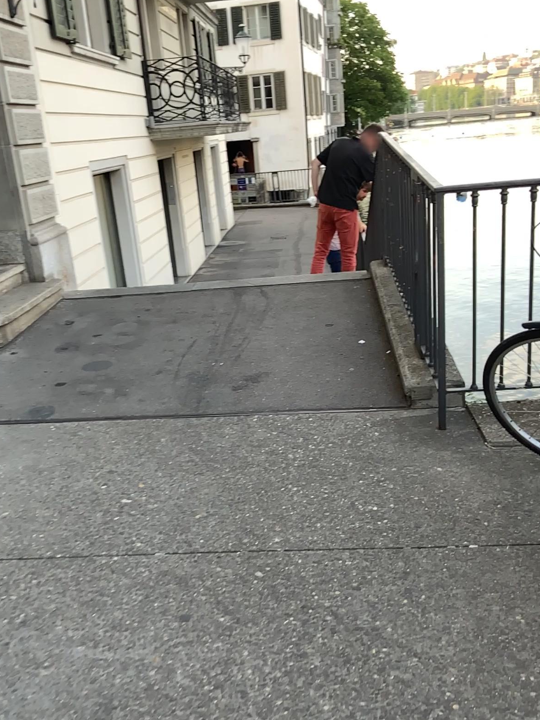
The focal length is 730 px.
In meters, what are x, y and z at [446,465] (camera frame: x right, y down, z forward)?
(0.75, 0.45, 3.10)

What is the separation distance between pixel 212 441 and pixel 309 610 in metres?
1.40

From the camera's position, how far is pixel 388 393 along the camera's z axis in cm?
396

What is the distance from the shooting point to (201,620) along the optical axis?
2215 mm

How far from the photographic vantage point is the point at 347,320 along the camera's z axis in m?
4.98

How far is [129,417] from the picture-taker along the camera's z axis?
3869 millimetres

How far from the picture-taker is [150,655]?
82.0 inches

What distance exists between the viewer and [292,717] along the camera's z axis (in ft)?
6.00

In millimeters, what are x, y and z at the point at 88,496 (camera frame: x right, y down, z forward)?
(-747, 563, 3027)

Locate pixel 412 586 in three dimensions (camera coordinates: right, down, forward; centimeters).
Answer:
(45, 72, 232)

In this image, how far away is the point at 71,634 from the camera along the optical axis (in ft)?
7.20

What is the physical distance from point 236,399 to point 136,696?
7.03 feet

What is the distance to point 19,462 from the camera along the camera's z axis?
3412mm

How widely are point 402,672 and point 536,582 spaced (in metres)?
0.60

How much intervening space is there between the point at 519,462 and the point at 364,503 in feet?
2.36

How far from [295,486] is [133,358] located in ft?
6.45

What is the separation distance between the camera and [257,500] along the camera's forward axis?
115 inches

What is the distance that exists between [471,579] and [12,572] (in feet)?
5.04
